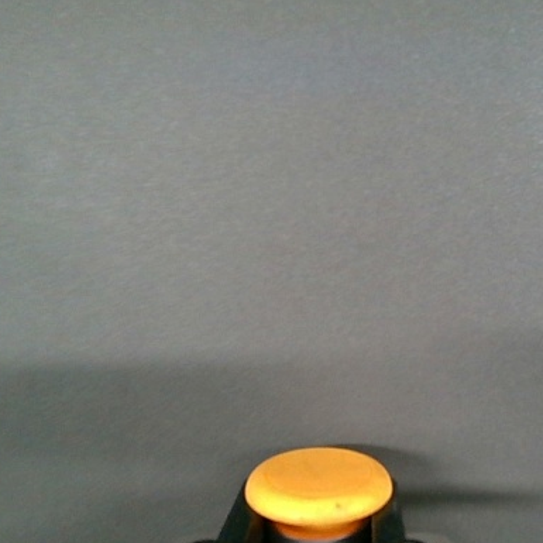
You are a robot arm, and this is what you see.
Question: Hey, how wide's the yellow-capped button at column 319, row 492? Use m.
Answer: Close to 0.038 m.

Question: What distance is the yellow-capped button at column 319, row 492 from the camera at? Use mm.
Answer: About 137 mm from the camera.

